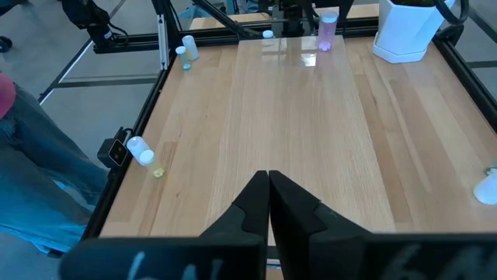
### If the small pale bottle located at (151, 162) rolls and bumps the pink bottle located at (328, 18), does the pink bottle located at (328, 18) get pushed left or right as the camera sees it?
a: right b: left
a

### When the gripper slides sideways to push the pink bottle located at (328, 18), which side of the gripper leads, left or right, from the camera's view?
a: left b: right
b

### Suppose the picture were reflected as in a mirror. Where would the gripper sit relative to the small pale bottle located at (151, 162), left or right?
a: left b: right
a

